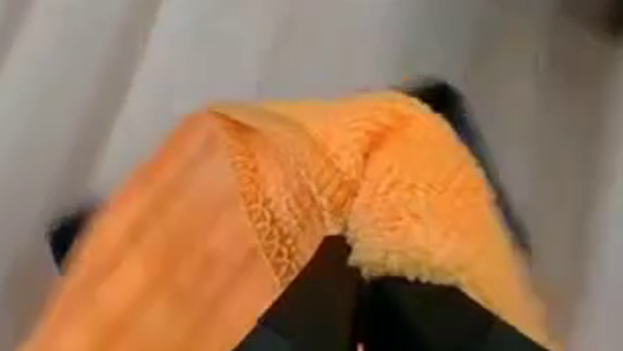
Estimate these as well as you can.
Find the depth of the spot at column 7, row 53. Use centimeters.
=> 23.7 centimetres
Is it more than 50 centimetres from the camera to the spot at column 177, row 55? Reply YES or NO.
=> NO
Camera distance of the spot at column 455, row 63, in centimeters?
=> 26.7 centimetres
